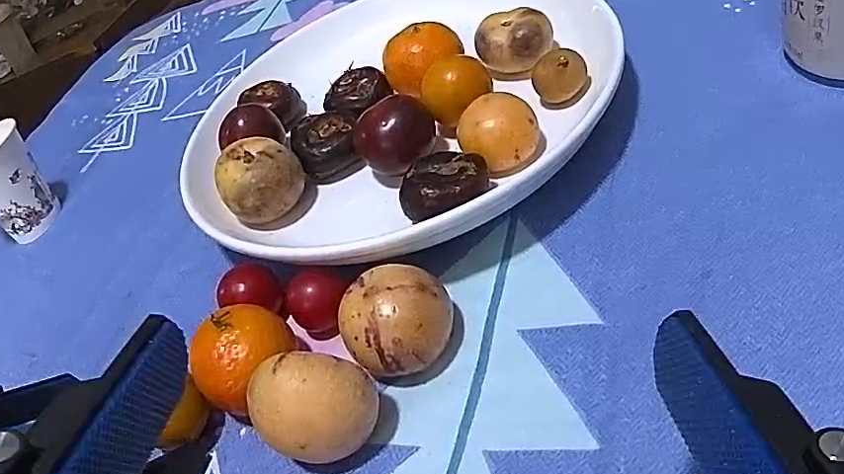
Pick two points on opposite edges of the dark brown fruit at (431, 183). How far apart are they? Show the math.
Actual size ≈ 3.9 cm
Opposite edges: (399, 198), (484, 161)
Size in pixels = √((484 - 399)² + (198 - 161)²) = 93 px
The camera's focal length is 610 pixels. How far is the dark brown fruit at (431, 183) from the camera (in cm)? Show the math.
Depth = focal length · actual size / size in pixels = 610 · 3.9 / 93 = 25.6 cm
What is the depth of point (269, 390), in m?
0.190
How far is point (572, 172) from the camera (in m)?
0.280
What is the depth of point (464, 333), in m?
0.231
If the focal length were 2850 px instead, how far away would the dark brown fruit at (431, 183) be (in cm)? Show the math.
Depth = focal length · actual size / size in pixels = 2850 · 3.9 / 93 = 119.5 cm
